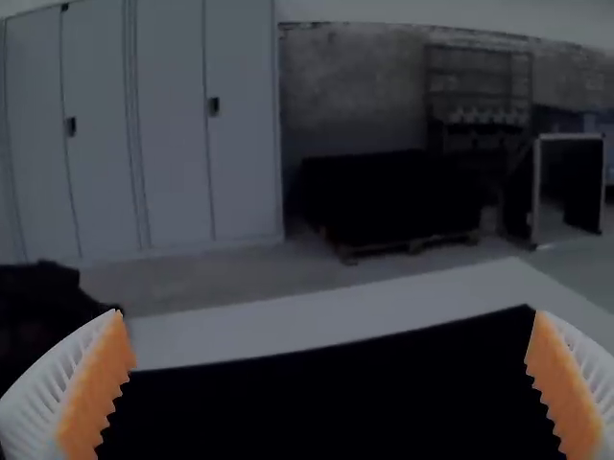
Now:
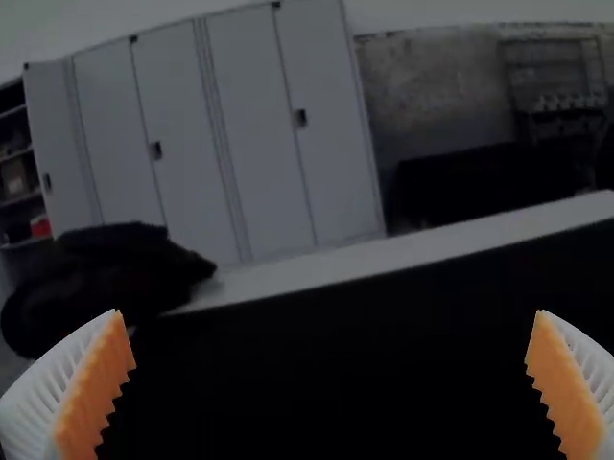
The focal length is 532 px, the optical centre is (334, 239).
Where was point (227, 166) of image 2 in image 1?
[136, 147]
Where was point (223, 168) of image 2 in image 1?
[131, 149]
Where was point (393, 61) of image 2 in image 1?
[314, 55]
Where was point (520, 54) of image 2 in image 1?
[445, 61]
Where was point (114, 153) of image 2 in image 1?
[31, 125]
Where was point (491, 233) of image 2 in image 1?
[391, 301]
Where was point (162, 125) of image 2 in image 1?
[79, 100]
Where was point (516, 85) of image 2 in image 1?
[435, 92]
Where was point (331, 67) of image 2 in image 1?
[251, 58]
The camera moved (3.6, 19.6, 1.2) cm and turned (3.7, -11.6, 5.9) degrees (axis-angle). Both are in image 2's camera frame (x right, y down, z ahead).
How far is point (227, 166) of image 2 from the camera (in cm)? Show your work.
Same point in image 1: (136, 147)
Lens distortion: too large to triangulate
Depth ~ 333.5 cm
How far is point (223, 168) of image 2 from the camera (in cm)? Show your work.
Same point in image 1: (131, 149)
Lens distortion: too large to triangulate
Depth ~ 333.0 cm
